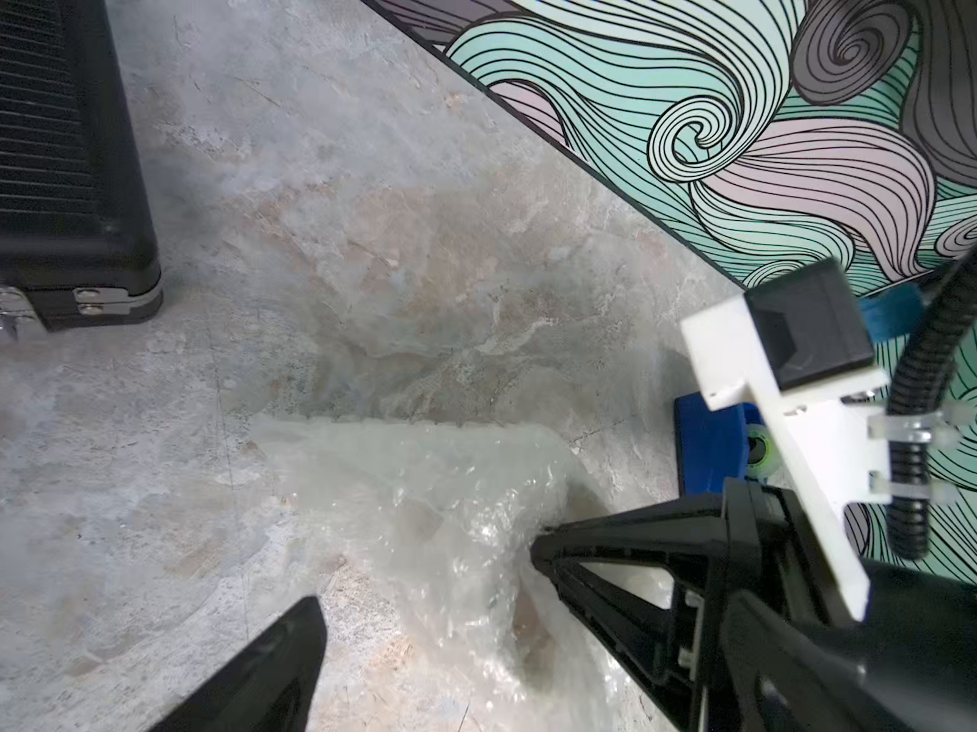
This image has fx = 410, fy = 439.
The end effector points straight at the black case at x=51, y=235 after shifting 16.2 centimetres to the left and 6.5 centimetres up.
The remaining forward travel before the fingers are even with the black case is 8.3 centimetres.
